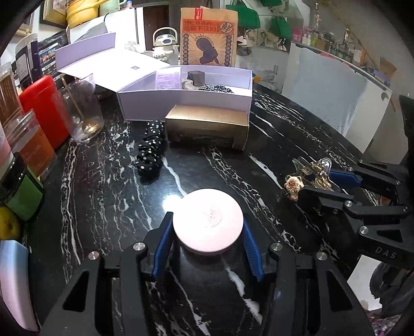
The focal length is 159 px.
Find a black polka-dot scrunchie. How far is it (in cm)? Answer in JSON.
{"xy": [150, 147], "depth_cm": 16.5}
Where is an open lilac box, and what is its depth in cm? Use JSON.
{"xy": [184, 99], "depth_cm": 20.7}
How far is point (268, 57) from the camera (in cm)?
169.8
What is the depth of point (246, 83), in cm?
34.9
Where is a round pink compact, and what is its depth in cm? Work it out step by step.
Pixel: (207, 222)
Edges: (172, 222), (243, 220)
Span in the image = sqrt((243 - 172)^2 + (222 - 220)^2) = 71 px
Actual span: about 4.8 cm
Depth = focal length * actual span / span in the image = 159 * 4.8 / 71 = 10.7 cm
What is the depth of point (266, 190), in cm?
15.8
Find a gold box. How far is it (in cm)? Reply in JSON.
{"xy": [207, 126], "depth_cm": 17.9}
